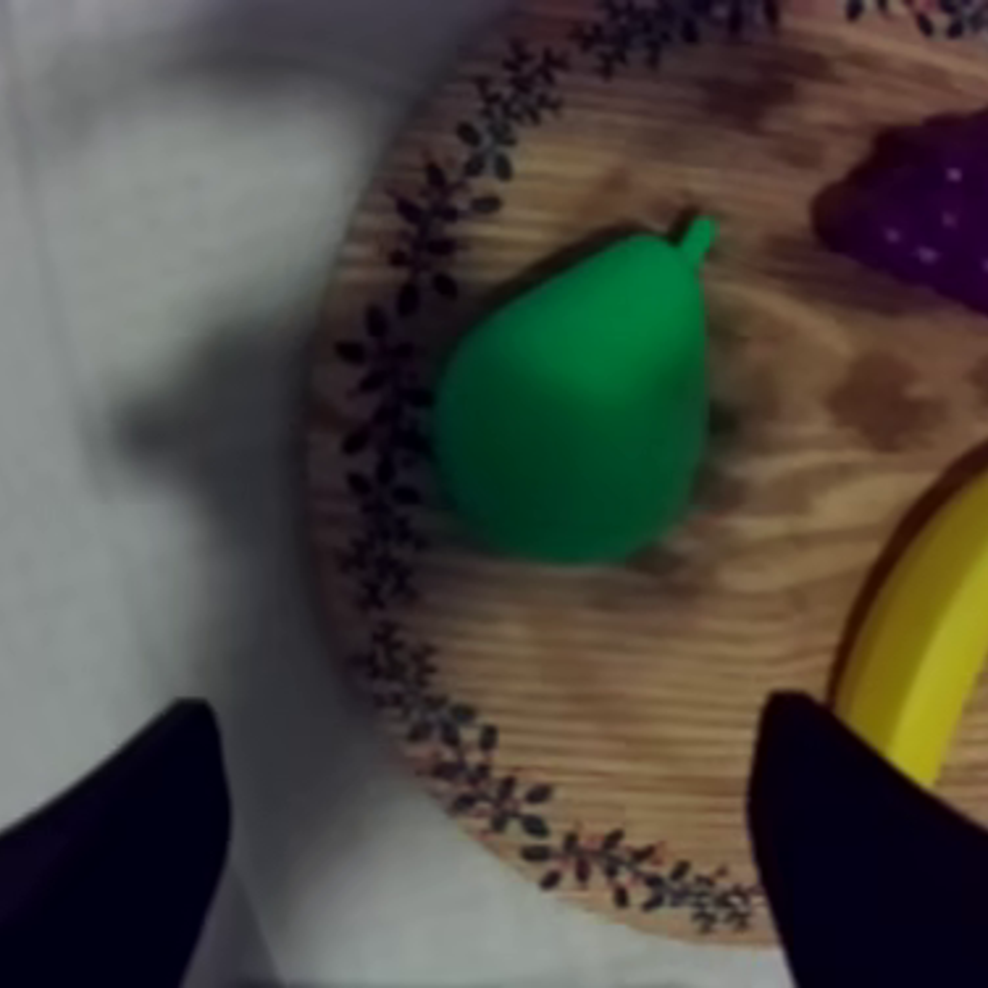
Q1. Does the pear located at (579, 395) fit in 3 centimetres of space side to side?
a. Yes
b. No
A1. b

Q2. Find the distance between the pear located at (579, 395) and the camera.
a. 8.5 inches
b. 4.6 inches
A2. a

